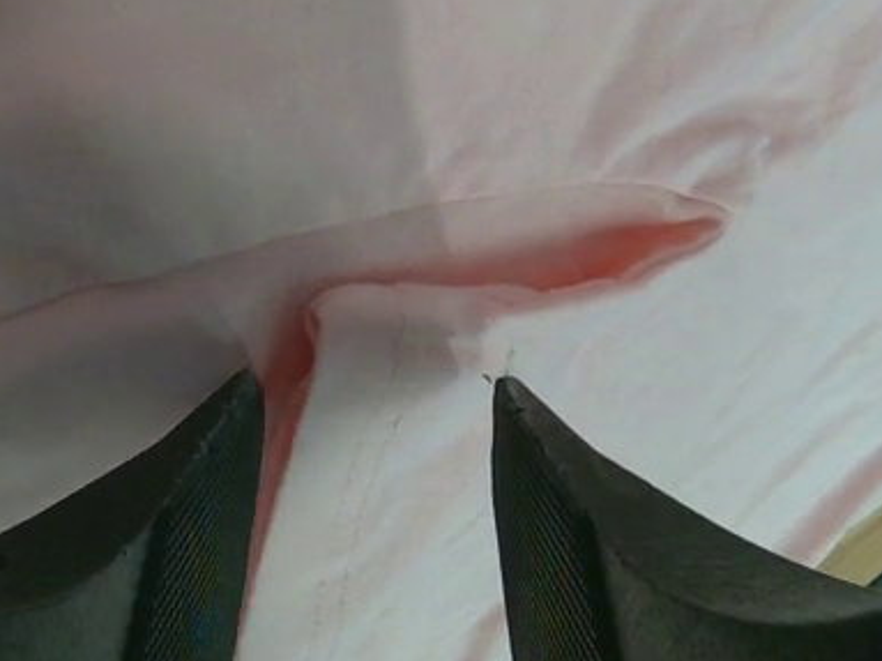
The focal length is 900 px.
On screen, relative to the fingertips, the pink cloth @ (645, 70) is higher.
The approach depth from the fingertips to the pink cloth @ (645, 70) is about 5.7 cm.
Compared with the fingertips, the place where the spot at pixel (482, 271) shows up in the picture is higher.
